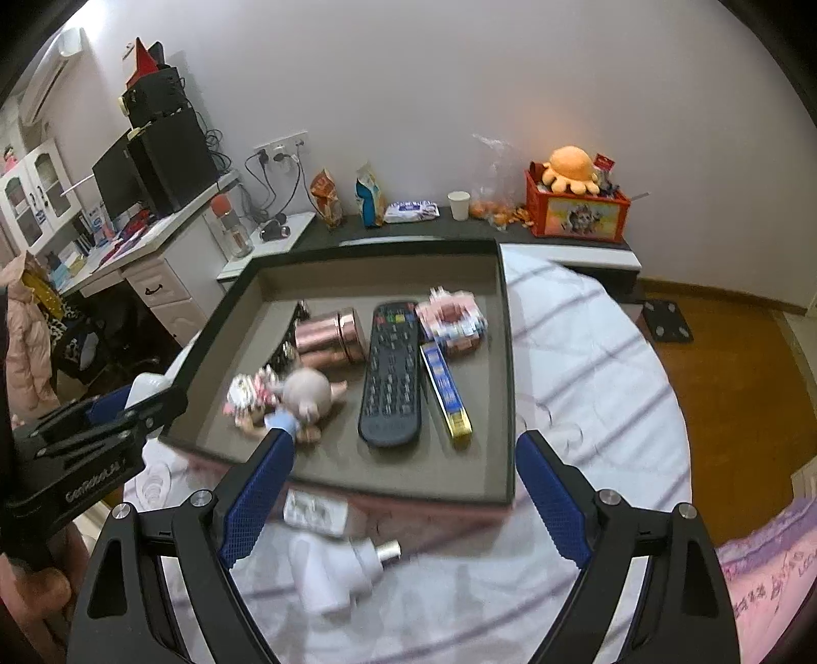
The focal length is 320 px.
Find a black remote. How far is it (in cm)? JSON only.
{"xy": [391, 373], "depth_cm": 24.4}
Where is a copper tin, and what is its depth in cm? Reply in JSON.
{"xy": [332, 335], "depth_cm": 24.7}
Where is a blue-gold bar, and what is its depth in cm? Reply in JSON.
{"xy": [447, 394], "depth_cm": 21.9}
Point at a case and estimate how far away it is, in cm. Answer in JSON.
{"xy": [146, 386], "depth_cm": 15.5}
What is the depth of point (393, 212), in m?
1.06
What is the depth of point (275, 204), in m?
1.16
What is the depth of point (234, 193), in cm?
106.2
